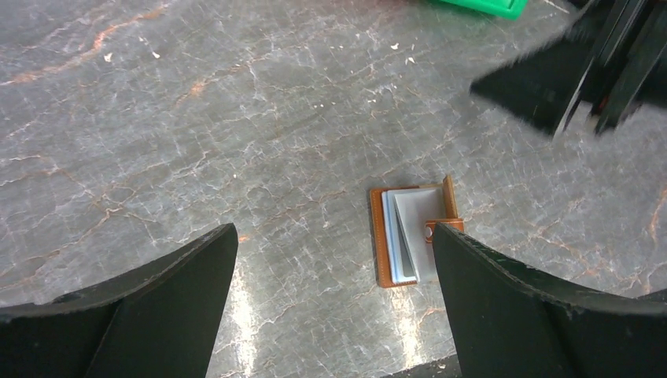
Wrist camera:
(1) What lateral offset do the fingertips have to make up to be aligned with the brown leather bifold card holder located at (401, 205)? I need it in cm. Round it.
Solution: 7 right
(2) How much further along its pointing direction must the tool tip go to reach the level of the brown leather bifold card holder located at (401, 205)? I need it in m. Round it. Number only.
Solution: 0.13
